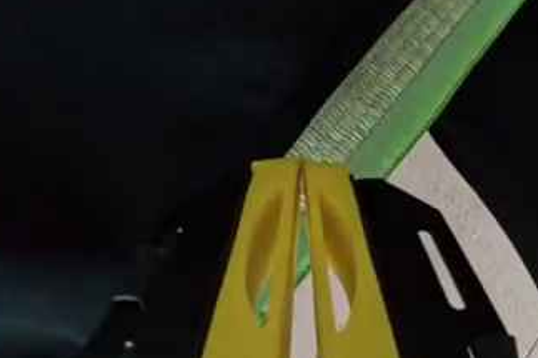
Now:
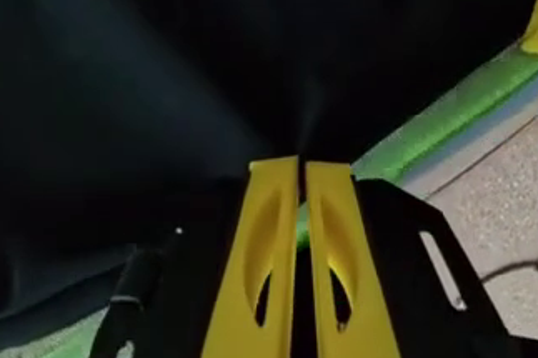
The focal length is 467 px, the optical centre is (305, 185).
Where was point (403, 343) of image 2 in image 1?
on the gripper
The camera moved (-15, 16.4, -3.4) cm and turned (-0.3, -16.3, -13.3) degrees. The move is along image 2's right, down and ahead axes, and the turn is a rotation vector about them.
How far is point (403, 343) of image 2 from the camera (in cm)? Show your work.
In image 1: it moves with the camera, so can't triangulate
Depth by eye ≈ 7.7 cm
